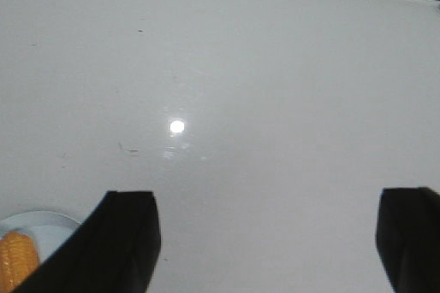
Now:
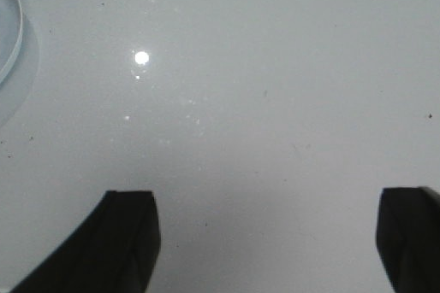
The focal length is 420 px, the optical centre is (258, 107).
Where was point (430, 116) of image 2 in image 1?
out of view
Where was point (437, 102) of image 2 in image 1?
out of view
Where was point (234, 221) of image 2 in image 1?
out of view
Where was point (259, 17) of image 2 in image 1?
[289, 287]
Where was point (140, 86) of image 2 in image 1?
out of view
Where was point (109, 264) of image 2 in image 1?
on the gripper
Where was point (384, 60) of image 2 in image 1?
out of view
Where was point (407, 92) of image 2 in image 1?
out of view
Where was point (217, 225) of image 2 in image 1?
out of view
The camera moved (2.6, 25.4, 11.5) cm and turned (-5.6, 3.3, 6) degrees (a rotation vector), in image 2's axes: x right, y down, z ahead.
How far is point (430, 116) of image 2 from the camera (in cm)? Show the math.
Match in image 1: out of view, so can't triangulate
Depth ≈ 38.8 cm
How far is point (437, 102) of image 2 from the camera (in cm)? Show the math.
Match in image 1: out of view, so can't triangulate
Depth ≈ 39.4 cm
